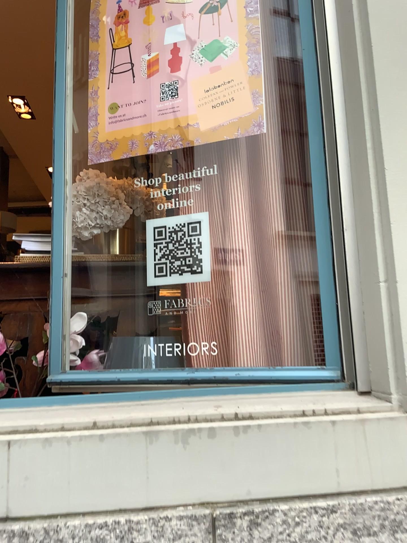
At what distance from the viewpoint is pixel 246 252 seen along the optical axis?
1390 millimetres

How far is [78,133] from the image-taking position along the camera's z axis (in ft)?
5.42

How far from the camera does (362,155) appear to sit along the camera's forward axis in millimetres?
1058

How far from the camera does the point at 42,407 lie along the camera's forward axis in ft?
2.96

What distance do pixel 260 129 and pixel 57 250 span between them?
834 mm

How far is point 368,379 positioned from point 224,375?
1.14ft

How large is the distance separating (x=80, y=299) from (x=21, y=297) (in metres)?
0.22

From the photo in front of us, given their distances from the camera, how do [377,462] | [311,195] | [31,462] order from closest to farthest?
[31,462]
[377,462]
[311,195]

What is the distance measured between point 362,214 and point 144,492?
0.75 m

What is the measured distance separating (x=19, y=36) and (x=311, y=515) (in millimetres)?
3750

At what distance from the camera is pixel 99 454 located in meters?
0.85

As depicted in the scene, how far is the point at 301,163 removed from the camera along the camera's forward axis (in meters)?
1.57

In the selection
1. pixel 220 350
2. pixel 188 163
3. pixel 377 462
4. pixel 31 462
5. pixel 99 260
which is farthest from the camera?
pixel 99 260

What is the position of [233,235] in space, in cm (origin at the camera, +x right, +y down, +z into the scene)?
(9, -9, 139)

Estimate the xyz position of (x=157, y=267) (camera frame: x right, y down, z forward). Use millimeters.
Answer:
(-138, 5, 1365)

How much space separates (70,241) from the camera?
166 centimetres

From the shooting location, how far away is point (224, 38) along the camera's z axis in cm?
141

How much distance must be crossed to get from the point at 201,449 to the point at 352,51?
98 centimetres

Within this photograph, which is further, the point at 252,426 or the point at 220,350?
the point at 220,350

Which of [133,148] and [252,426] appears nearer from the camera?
[252,426]

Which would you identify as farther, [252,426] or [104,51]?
[104,51]

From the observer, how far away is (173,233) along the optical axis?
1.37m

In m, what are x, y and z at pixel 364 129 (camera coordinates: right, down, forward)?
(0.37, -0.31, 1.05)
